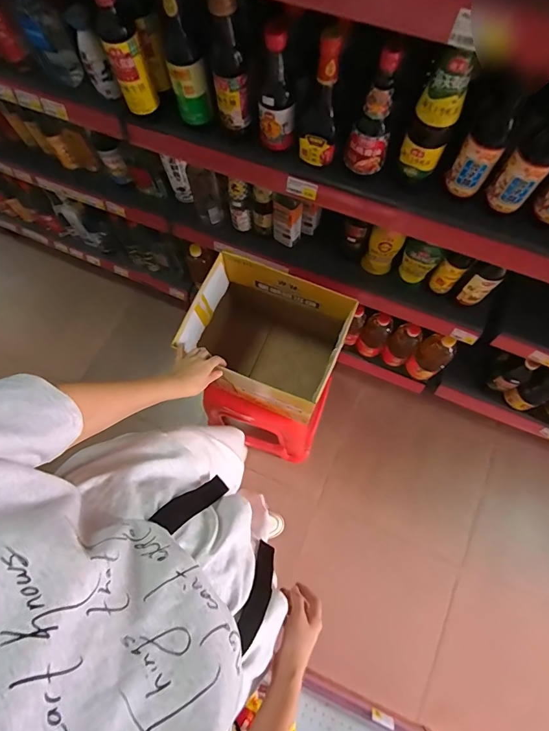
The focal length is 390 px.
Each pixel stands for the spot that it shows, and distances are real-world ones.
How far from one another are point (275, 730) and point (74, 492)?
35.5cm

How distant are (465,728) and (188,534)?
147.2cm

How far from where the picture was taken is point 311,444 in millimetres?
1374

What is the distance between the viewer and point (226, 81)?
0.634 meters

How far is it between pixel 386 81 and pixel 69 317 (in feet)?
5.095

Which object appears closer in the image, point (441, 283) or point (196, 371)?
point (196, 371)

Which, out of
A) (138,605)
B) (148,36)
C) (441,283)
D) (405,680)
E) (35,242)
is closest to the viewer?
(138,605)

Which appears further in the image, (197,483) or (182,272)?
(182,272)

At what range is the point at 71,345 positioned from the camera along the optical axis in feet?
5.668

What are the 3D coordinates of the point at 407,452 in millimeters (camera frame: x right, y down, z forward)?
(457, 298, 1344)

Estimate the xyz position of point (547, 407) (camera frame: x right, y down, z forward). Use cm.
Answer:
(80.7, 12.6, 115.8)

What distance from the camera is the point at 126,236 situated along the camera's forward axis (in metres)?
1.311

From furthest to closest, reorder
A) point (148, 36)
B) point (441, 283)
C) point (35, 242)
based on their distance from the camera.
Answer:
point (35, 242), point (441, 283), point (148, 36)

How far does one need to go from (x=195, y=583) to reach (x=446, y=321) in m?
0.897

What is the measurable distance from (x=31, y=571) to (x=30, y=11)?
0.896 metres

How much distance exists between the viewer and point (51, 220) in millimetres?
1400

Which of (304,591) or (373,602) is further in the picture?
(373,602)

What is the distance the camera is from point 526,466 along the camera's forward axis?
1.269m

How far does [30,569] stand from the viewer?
0.786 ft

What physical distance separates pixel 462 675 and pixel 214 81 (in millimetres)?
1881

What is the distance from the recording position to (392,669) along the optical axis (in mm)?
1152

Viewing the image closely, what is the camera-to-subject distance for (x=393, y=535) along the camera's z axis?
1268mm

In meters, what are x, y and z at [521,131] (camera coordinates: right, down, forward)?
(0.355, -0.336, 0.562)
